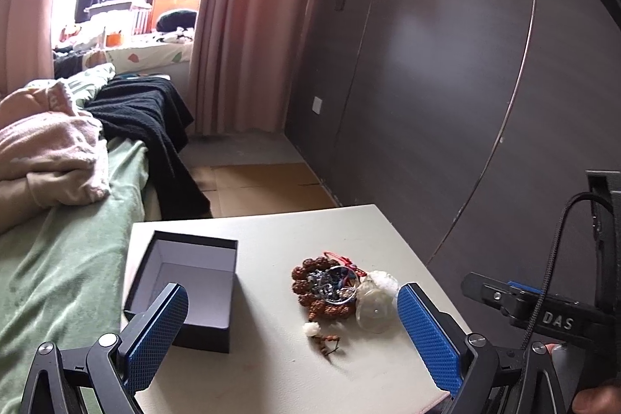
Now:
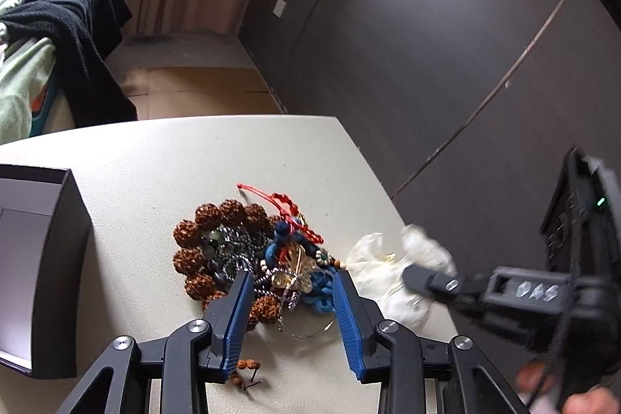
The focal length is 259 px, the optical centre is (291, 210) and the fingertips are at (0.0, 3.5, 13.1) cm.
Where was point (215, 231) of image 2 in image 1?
[314, 272]
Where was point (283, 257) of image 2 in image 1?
[347, 284]
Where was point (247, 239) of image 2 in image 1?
[331, 276]
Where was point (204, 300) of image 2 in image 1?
[309, 306]
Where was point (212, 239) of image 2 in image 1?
[312, 276]
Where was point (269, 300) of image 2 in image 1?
[343, 305]
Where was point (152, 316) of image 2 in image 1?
[279, 318]
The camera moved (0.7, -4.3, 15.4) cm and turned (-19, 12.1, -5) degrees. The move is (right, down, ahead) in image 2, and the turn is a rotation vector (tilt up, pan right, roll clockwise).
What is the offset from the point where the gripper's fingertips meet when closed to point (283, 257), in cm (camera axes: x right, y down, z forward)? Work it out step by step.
In image 1: (347, 284)
Lens distortion: too large to triangulate
Estimated depth ≈ 16.6 cm
Right of the camera = (x - centre x) · depth / focal length = (283 - 291) · 16.6 / 259 = -0.5 cm
Down from the camera = (y - centre y) · depth / focal length = (257 - 210) · 16.6 / 259 = 3.0 cm
From the fingertips = (right, down, depth) - fingertips = (-0.5, 3.0, 16.6) - (0.0, 3.5, 13.1) = (-0.5, -0.5, 3.5) cm
If I closed now, would that point be between the fingertips? no
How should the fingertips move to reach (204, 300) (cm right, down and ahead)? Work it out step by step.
In image 1: (309, 306)
Lens distortion: small
With the camera's turn undone = (309, 306) rotated by (19, -12.1, 5) degrees = (250, 215)
Disparity in y = 215 - 300 = -85 px
Pixels from centre = 215 - 210 = 5 px
Depth = (focal length · move down - pixels from centre · move ahead) / disparity = (259 · (-4.3) - 5 · 15.4) / (-85) = (-1113.7 - 77) / (-85) = -1190.7 / (-85) = 14.0 cm
Right of the camera ≈ -5.1 cm
Down from the camera ≈ 5.3 cm
From the fingertips = (right, down, depth) - fingertips = (-5.1, 5.3, 14.0) - (0.0, 3.5, 13.1) = (-5.1, 1.8, 0.9) cm
If I closed now, would that point be between the fingertips? no
